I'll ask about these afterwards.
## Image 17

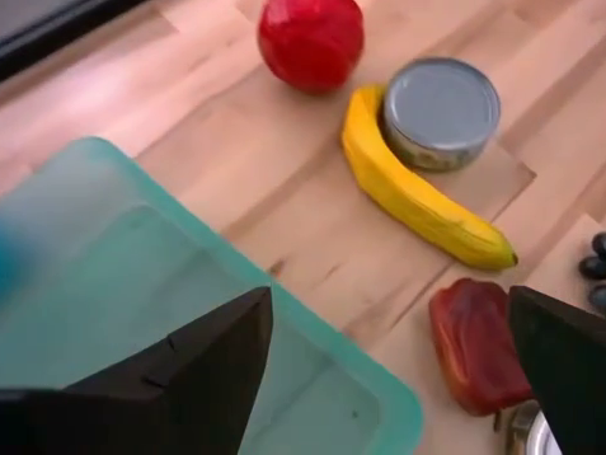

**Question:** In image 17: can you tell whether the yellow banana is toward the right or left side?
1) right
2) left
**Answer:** 1

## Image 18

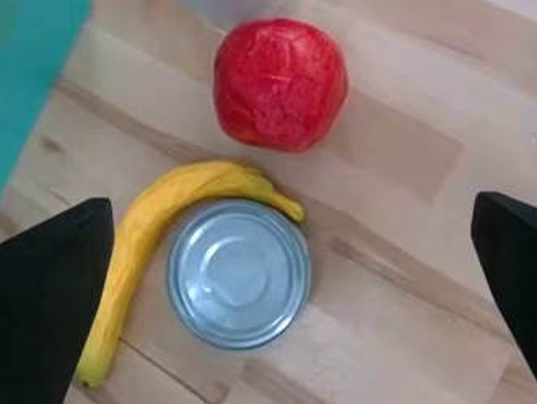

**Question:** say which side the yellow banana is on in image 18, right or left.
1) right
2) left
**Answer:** 2

